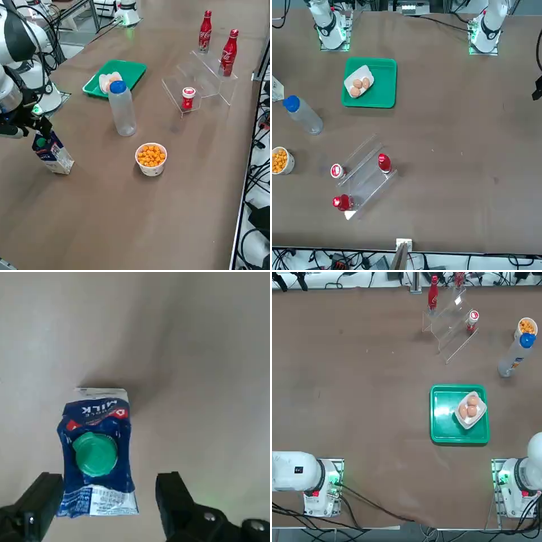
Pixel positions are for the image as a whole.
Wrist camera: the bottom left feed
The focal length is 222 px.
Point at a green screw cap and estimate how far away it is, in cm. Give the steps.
Position in the image: (95, 454)
Opposite edges: (91, 432), (101, 476)
Apparent size = sqrt((101 - 91)^2 + (476 - 432)^2) = 45 px
Real size ≈ 3.5 cm
Depth = focal length * real size / apparent size = 222 * 3.5 / 45 = 17.3 cm
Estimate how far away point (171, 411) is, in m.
0.37
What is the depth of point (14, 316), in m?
0.30
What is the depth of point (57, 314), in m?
0.31
